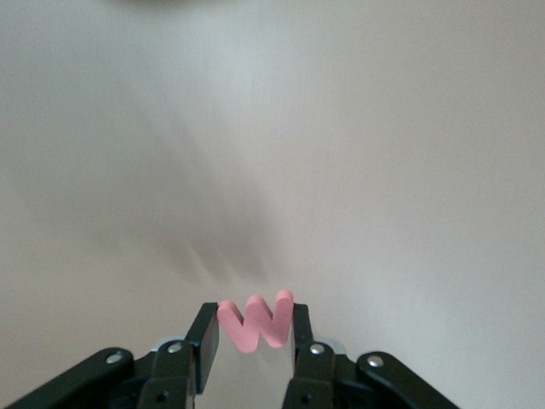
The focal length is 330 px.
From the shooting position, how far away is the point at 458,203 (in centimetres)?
20.6

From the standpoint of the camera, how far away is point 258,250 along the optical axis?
0.21 m

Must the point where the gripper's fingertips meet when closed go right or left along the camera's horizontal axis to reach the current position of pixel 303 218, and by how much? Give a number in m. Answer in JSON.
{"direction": "right", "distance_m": 0.028}

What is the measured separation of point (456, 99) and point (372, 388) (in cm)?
18.1

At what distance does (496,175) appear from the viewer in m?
0.20

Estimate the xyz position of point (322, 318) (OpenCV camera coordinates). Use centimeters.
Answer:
(3.0, 6.9, 20.8)

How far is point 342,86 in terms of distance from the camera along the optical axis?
0.20 meters

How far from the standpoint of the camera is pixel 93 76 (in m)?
0.20

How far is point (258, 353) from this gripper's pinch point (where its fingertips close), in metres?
0.05

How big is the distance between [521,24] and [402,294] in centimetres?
18.3

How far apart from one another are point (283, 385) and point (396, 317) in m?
0.08

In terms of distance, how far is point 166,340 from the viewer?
204 millimetres

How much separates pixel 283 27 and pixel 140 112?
103 mm

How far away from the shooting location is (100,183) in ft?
0.67

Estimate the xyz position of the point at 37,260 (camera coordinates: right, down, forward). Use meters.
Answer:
(-0.150, 0.033, 0.206)

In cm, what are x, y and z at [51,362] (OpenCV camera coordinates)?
(-14.2, 9.8, 20.8)

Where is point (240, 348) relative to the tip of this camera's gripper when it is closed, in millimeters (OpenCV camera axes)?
(-5, 2, -15)

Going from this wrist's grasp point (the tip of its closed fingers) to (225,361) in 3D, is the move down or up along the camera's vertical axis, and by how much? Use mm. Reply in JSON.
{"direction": "down", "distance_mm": 35}

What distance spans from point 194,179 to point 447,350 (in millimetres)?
193

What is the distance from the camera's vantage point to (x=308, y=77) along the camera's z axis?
0.20 metres

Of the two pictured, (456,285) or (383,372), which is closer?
(383,372)

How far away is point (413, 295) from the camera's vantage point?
0.21 m

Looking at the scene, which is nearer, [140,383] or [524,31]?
[140,383]

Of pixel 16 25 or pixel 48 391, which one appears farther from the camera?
pixel 16 25

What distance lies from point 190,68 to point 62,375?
0.17m
